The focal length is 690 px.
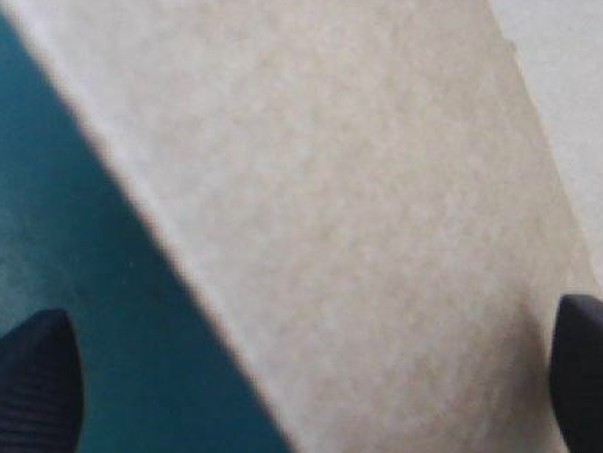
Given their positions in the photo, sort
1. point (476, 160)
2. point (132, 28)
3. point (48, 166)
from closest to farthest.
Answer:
1. point (132, 28)
2. point (476, 160)
3. point (48, 166)

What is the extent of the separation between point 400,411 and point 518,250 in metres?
0.062

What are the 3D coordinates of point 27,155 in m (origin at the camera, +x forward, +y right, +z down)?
(0.175, -0.069, -0.018)

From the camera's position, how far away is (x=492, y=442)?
110 millimetres

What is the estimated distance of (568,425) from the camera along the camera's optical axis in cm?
11.6

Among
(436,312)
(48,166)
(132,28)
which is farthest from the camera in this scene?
(48,166)

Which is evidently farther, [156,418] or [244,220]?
[156,418]

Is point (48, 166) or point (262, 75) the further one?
point (48, 166)

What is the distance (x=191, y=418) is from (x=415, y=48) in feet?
0.420

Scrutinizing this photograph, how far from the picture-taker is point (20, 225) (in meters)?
0.179

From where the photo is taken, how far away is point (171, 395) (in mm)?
198

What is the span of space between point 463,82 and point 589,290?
3.23 inches

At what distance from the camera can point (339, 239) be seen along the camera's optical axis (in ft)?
0.287

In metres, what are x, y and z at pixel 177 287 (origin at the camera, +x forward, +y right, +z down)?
(0.190, -0.034, 0.017)

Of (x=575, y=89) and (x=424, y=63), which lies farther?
(x=575, y=89)

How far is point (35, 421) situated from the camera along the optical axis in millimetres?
104

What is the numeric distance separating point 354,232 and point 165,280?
0.355 feet

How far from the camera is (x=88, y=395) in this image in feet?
0.639

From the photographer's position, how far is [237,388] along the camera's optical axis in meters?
0.200

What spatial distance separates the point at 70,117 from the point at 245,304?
11.9 cm

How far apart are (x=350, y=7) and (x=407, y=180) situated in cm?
2.8

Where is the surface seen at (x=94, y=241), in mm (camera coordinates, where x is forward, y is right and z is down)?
(183, -55, 4)

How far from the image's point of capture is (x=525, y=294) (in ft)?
0.450
